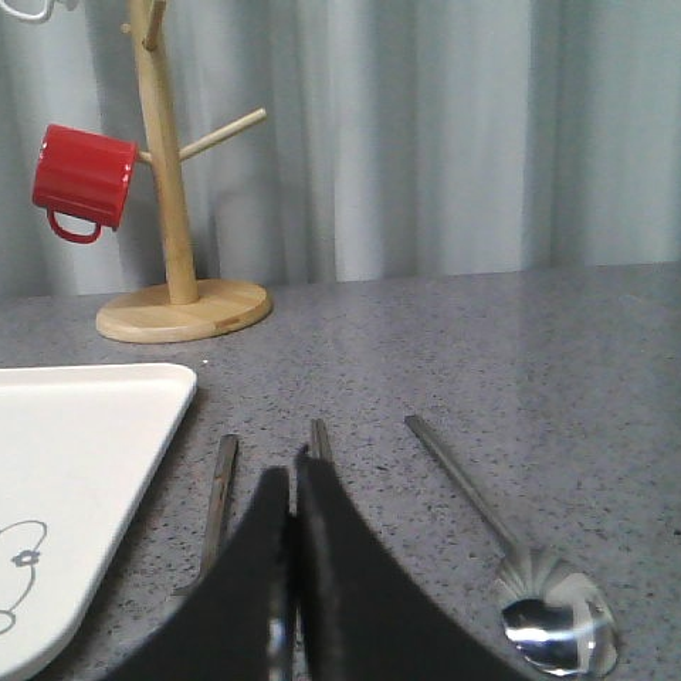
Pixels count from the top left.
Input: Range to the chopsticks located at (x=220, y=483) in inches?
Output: 13.4 inches
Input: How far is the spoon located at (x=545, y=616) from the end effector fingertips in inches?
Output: 6.3 inches
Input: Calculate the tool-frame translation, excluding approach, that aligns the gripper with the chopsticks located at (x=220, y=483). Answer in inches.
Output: left: 1.4 inches / down: 4.8 inches
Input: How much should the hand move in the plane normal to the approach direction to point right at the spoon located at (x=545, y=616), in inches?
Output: right: 3.3 inches / down: 4.1 inches
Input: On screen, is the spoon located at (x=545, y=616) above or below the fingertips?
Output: below
